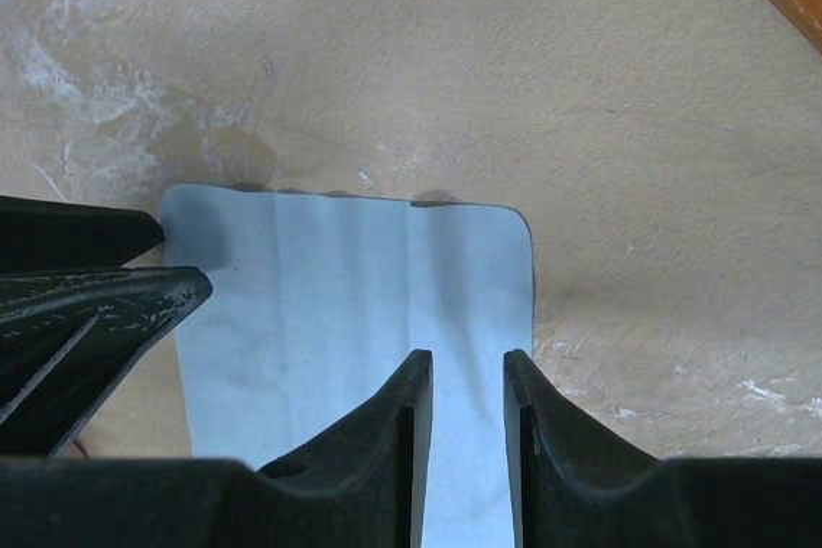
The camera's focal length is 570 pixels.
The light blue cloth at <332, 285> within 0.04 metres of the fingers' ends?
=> no
